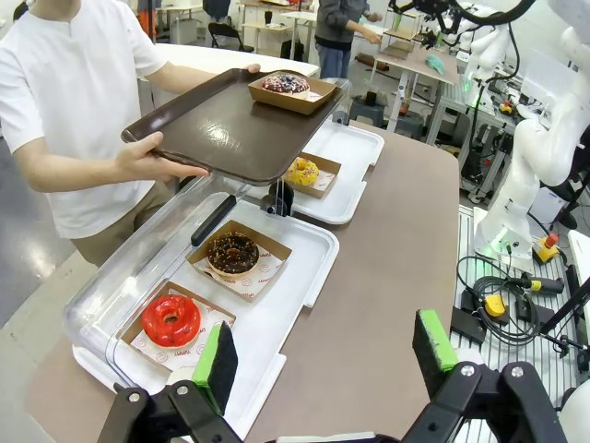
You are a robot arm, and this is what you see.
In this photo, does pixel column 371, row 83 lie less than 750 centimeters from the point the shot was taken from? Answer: yes
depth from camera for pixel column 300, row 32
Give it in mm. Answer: about 3288 millimeters
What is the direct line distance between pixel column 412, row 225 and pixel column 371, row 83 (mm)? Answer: about 3456 millimeters
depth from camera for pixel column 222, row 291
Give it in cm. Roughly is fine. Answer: about 55 centimeters
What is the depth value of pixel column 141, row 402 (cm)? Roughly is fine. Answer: about 9 centimeters
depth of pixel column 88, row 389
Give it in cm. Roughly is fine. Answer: about 40 centimeters
